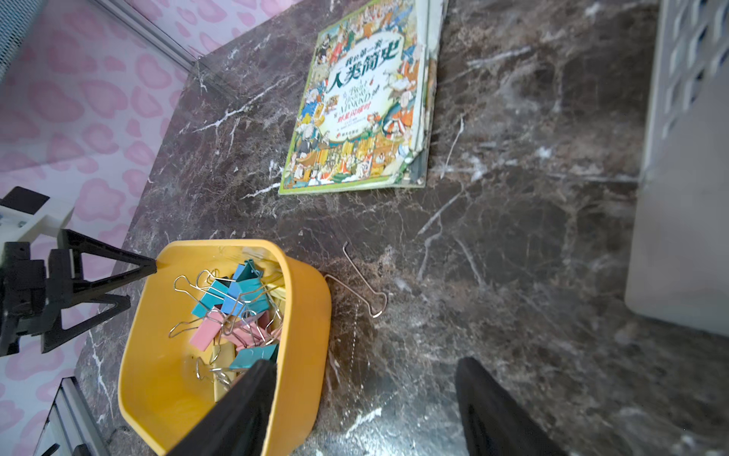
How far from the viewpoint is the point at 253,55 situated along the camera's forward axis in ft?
1.542

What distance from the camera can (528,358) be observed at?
0.152 meters

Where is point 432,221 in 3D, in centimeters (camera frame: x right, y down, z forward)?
(5.7, -0.5, 20.5)

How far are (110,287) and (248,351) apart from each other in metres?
0.169

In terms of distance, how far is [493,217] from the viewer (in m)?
0.182

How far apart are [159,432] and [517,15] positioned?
0.458 metres

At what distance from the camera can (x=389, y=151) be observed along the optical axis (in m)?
0.232

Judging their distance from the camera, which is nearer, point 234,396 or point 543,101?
point 234,396

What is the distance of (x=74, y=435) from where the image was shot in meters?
0.437

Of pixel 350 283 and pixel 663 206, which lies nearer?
pixel 663 206

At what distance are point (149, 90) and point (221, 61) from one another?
226 millimetres

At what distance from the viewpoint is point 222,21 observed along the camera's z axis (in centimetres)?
53.8

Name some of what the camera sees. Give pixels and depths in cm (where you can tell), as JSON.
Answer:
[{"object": "loose wire clip handle", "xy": [376, 293]}, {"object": "picture book", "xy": [363, 98], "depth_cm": 27.6}, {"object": "clips", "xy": [236, 300], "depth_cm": 26.8}, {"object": "box", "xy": [307, 335], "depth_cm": 18.8}]

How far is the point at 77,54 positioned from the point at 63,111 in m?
0.115

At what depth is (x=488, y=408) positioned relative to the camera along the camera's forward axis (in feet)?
0.237

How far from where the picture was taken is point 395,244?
0.713ft

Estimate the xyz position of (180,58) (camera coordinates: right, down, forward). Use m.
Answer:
(-0.454, -0.398, 0.639)

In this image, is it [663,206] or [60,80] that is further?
[60,80]
